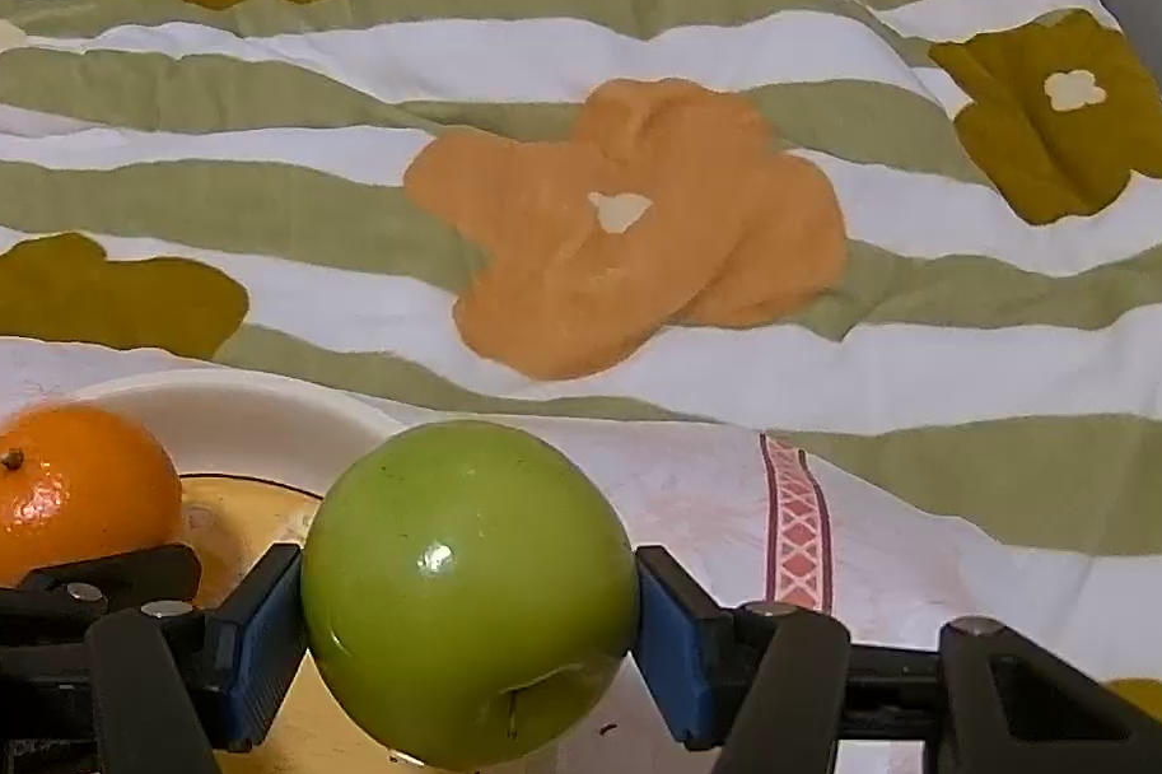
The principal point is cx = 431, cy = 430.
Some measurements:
Operator: I need the 3D location of the green apple in the camera's coordinate frame (x right, y down, z forward). What is it in millimeters?
Robot: (2, 30, 116)
